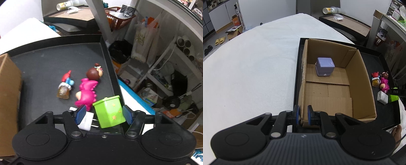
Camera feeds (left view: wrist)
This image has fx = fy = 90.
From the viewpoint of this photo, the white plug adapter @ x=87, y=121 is 0.162 meters away.
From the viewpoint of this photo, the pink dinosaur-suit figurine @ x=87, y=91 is 0.179 meters away.
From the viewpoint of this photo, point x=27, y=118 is 0.149 meters away.
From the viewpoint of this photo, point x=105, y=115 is 0.152 meters away.
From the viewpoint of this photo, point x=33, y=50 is 0.233 meters away.
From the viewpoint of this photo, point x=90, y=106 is 0.178 meters away.
